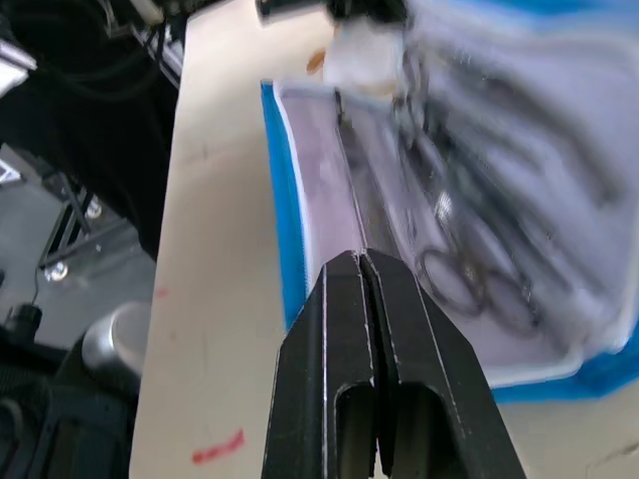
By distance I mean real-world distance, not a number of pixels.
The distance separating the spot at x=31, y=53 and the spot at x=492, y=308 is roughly 37.2 cm.
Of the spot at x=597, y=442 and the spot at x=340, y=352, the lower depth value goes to the spot at x=340, y=352.
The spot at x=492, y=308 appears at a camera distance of 11.2 cm.
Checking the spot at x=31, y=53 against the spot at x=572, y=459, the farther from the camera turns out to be the spot at x=31, y=53.
